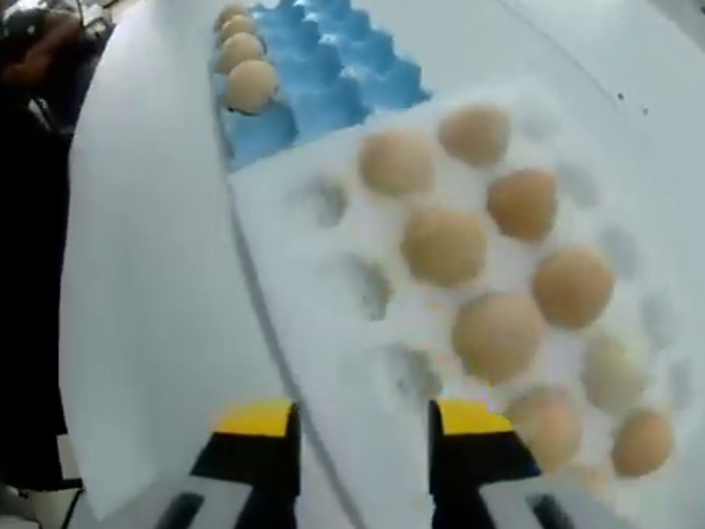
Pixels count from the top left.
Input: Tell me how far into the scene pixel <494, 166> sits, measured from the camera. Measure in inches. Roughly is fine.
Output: 7in.
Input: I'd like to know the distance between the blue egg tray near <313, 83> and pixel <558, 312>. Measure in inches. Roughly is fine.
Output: 9in.
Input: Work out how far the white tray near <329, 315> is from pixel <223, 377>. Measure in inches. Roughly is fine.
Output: 3in.
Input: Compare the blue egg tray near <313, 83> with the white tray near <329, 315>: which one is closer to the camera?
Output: The white tray.
